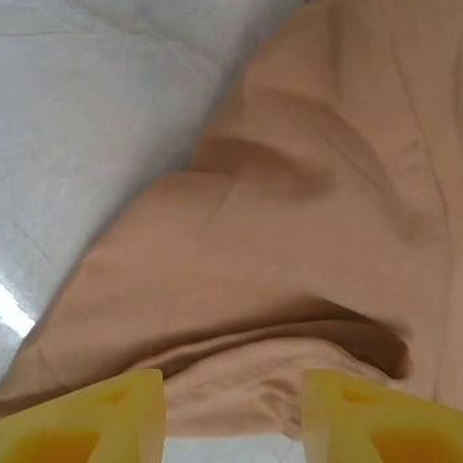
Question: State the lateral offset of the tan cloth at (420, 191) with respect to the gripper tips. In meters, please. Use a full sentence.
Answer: The sideways correction needed to align the end effector with the tan cloth is 0.058 meters right.

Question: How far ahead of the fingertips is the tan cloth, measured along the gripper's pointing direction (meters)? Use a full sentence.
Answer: In the pointing direction, the distance still to close between the jaws and the tan cloth is 0.077 meters.

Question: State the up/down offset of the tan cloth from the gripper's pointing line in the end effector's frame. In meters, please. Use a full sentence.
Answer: In the end effector frame, the vertical misalignment between the approach axis and the tan cloth is 0.005 meters up.

